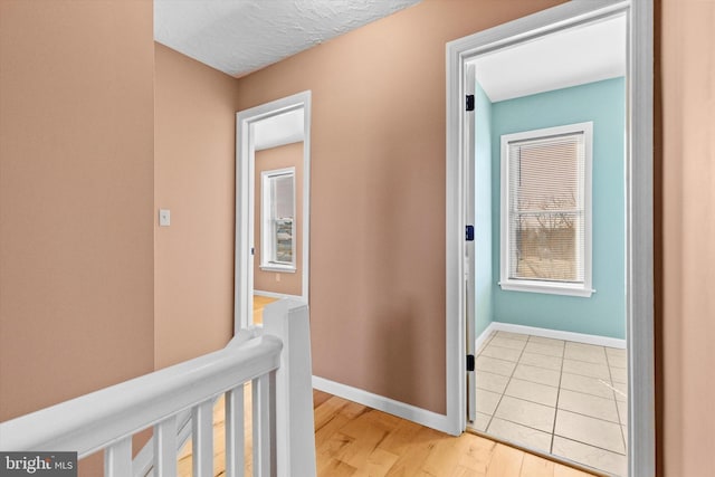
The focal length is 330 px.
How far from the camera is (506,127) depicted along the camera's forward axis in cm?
369

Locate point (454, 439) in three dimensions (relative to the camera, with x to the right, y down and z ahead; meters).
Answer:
(0.53, 1.09, 1.79)

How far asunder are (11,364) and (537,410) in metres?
2.55

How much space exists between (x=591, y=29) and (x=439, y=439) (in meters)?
2.95

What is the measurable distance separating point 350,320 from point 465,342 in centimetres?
77

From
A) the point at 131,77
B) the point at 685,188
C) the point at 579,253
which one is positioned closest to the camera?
the point at 685,188

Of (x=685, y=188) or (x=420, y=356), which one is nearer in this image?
(x=685, y=188)

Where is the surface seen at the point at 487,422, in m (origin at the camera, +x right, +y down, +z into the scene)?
(0.77, 1.09, 1.95)

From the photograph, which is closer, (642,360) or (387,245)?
(642,360)

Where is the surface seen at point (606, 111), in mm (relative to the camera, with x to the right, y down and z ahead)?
(2427, -1243, 3215)

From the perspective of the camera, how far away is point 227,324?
2902 millimetres

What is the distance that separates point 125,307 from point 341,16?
6.69 ft

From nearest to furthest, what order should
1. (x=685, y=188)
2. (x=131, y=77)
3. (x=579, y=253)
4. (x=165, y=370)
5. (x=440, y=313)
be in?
(x=165, y=370)
(x=685, y=188)
(x=131, y=77)
(x=440, y=313)
(x=579, y=253)

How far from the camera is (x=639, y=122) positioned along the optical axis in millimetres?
1385

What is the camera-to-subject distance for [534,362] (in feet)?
9.32

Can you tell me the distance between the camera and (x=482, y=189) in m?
3.37

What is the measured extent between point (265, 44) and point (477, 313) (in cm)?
295

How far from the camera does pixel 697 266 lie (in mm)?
975

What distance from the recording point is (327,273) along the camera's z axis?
2.37 meters

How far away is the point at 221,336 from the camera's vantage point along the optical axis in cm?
287

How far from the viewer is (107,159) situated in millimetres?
1277

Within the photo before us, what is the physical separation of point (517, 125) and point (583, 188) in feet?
3.11

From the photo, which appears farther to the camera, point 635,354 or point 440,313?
point 440,313
